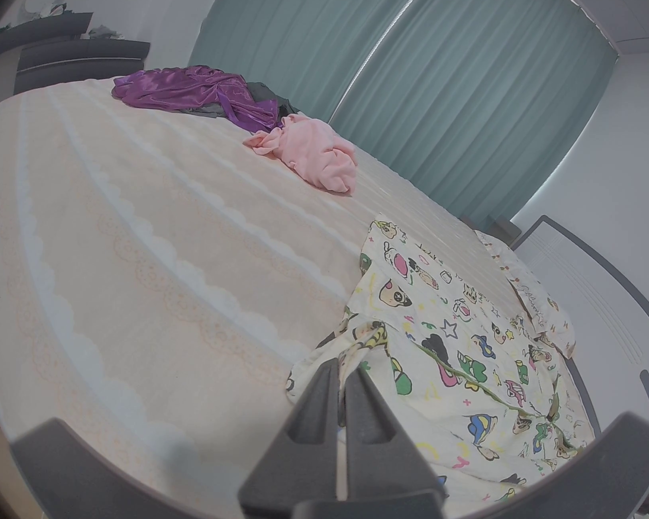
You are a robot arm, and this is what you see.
- viewer distance to the surface at 368,294 (millimeters): 189
- the surface at 325,330 depth (from camera) (millimeters): 143
- the surface at 251,249 camera distance (millimeters): 166
- the surface at 218,132 distance to camera (millimeters): 316
